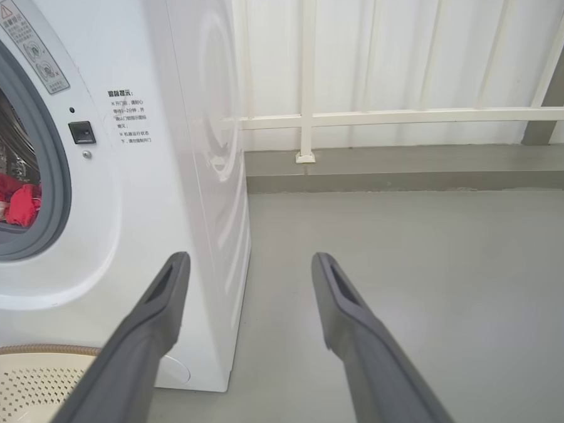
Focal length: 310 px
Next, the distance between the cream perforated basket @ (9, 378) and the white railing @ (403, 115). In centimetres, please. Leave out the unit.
139.7
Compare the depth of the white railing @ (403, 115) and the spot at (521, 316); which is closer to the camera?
spot at (521, 316)
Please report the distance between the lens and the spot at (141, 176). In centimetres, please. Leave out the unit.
29.8
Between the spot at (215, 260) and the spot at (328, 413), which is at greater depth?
spot at (328, 413)
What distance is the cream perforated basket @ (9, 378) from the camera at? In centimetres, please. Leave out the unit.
44.9
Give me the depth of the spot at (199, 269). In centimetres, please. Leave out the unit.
36.5
